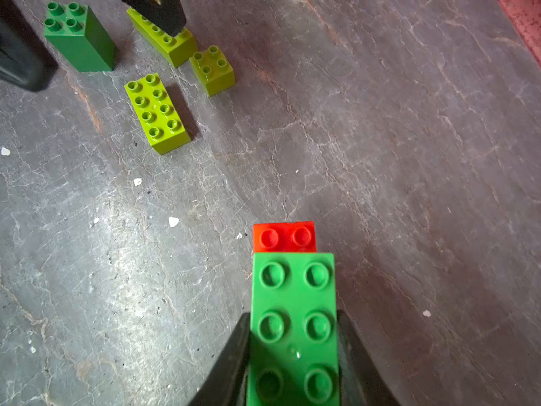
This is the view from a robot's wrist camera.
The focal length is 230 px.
Q1. From the camera's point of view, which is nearer: the spot at (456, 234) or the spot at (327, 34)?
A1. spot at (456, 234)

Q2. I wonder if the spot at (130, 330) is further away from the camera than the spot at (261, 103). Write 1 for yes and 0 for no.
A2. 0

Q3. Measure the straight-line distance from the spot at (90, 31) to the spot at (261, 103). Answer in cm. Leave out the unit.
A3. 15.8

Q4. Out of the spot at (330, 371) and the spot at (90, 31), which one is the farther away?
A4. spot at (90, 31)

Q5. how far apart the spot at (327, 34) and the spot at (330, 371)
Answer in cm. Leave out the unit.
A5. 30.9

Q6. How far is the spot at (380, 160) from me, looking through this camera (cm)? Leave out the unit.
A6. 23.0

Q7. The spot at (456, 234) from the spot at (130, 330), distance (cm)? Leave out the unit.
A7. 30.5

